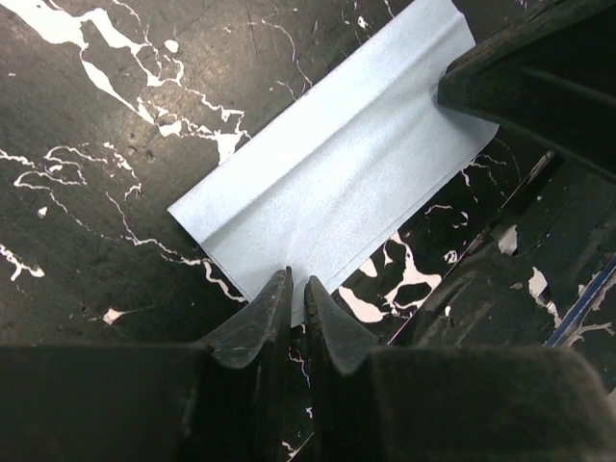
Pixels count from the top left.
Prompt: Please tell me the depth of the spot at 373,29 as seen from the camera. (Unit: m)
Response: about 0.149m

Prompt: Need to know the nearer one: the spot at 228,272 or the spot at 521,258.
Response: the spot at 228,272

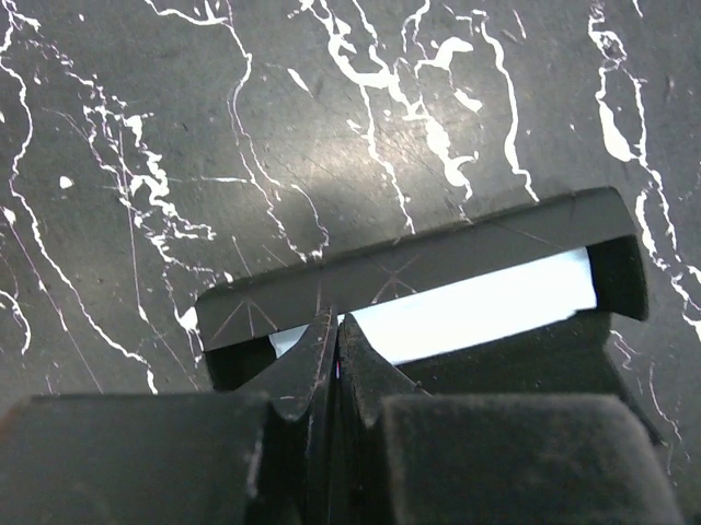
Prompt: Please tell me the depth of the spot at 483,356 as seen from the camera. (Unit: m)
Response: about 0.186m

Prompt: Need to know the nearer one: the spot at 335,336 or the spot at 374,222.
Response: the spot at 335,336

